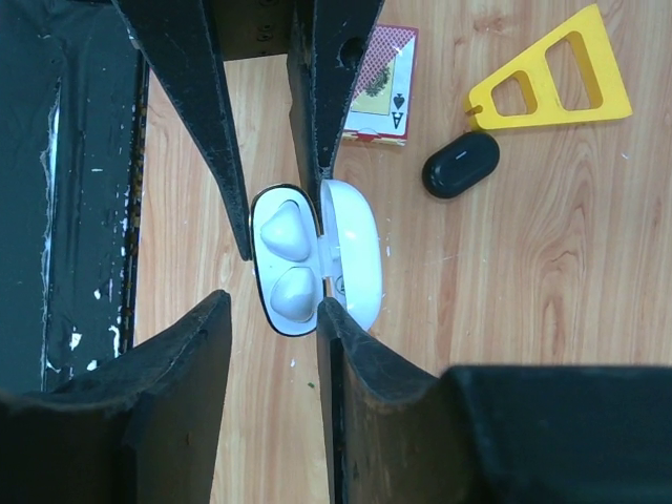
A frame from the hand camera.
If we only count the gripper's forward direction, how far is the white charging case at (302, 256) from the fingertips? 0.009 m.
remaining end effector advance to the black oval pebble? 0.202 m.
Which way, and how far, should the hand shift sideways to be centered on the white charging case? Right by 0.010 m.
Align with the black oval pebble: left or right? Right.
